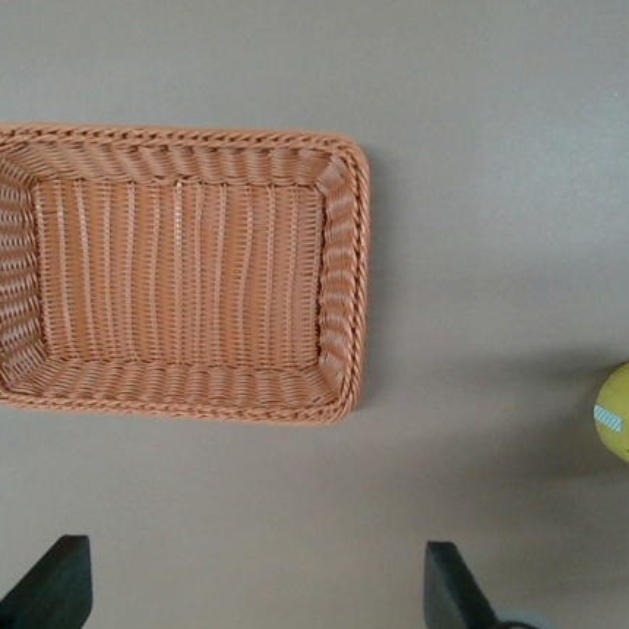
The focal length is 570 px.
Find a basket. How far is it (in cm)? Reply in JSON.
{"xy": [161, 271], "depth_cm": 54.1}
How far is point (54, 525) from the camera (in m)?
0.599
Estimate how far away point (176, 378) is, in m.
0.546
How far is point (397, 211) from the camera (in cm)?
52.2
